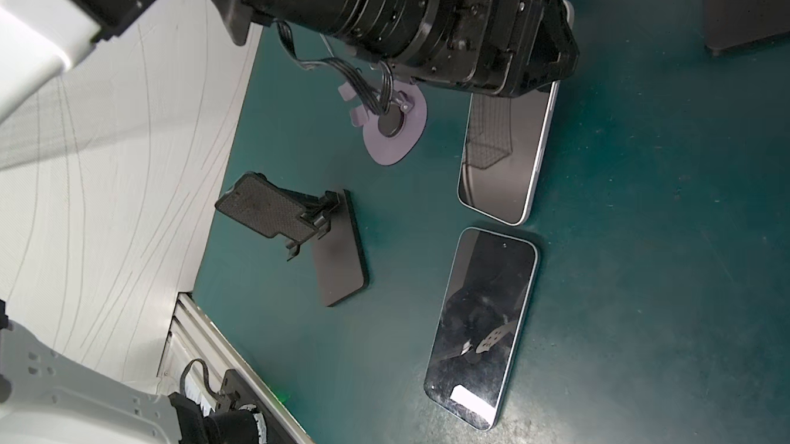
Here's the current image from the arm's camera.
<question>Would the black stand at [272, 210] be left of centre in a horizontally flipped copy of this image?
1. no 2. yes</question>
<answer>1.</answer>
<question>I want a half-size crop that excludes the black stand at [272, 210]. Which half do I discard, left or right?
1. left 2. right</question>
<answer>1.</answer>
